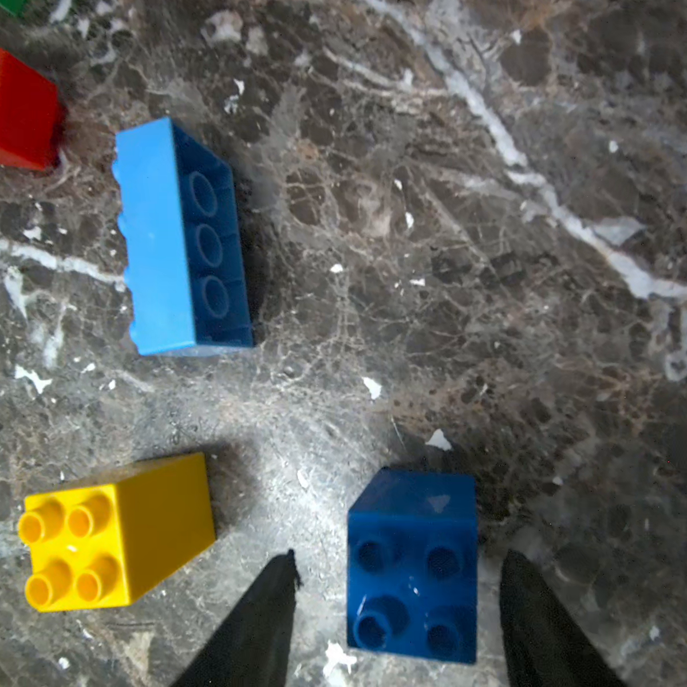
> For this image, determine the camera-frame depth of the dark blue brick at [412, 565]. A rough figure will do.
0.09 meters.
